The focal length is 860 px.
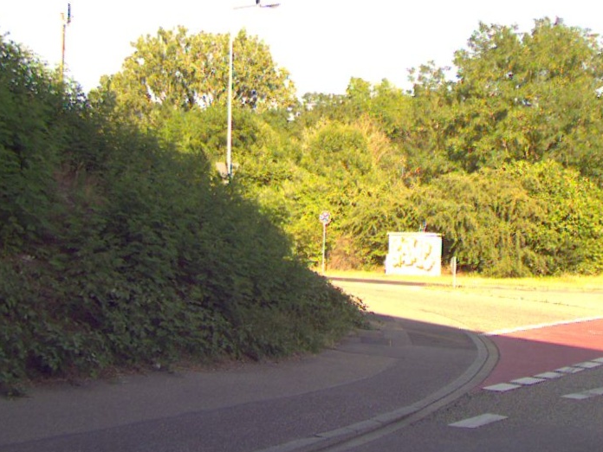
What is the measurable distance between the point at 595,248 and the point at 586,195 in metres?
2.54

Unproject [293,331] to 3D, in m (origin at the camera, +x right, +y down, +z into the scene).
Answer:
(-0.13, 1.42, 11.98)

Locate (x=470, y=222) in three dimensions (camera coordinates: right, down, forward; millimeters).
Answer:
(8169, -96, 42964)

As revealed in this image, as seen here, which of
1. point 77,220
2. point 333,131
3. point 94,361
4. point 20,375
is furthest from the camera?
point 333,131

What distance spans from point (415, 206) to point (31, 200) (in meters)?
34.8

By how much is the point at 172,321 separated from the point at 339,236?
1446 inches

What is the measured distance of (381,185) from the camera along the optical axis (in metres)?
49.4

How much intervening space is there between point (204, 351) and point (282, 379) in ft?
4.32

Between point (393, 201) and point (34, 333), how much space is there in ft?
122

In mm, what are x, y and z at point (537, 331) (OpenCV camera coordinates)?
(4273, 1860, 16056)

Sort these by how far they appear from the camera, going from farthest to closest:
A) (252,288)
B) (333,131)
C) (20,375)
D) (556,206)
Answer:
(333,131), (556,206), (252,288), (20,375)

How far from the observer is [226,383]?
8491 mm

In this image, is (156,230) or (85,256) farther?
(156,230)

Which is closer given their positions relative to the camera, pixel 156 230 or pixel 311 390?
pixel 311 390

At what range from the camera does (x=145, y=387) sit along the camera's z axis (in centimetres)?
796

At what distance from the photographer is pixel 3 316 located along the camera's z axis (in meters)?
8.56

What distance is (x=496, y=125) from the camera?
5592 centimetres

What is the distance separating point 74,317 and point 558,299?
1941 cm

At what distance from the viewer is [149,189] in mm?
11417

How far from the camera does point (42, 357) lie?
8069 mm

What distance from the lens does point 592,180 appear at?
4467 cm

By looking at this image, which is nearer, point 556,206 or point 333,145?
point 556,206

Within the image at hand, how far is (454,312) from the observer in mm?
19293
